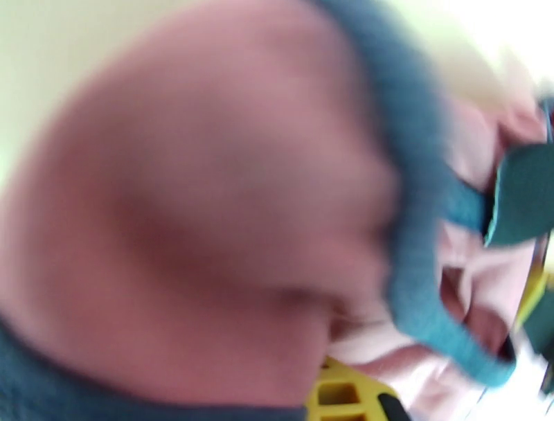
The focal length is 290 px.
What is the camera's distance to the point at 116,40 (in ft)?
0.172

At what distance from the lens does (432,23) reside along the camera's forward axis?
0.083 meters

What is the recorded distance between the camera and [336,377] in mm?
69

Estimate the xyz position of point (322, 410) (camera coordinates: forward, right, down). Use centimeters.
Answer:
(5.6, 1.0, 4.5)

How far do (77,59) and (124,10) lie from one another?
0.017m

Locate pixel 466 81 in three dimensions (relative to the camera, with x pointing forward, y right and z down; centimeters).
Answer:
(9.7, 8.3, -6.0)

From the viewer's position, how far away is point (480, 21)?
0.093 meters

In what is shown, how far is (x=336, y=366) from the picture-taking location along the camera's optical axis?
7.5 centimetres

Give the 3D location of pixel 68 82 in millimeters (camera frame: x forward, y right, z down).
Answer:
(50, -53, -34)

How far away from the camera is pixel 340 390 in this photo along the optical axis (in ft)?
0.218

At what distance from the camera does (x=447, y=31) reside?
3.42 inches

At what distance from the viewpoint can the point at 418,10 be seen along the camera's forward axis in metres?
0.079

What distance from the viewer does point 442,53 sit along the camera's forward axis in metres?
0.089
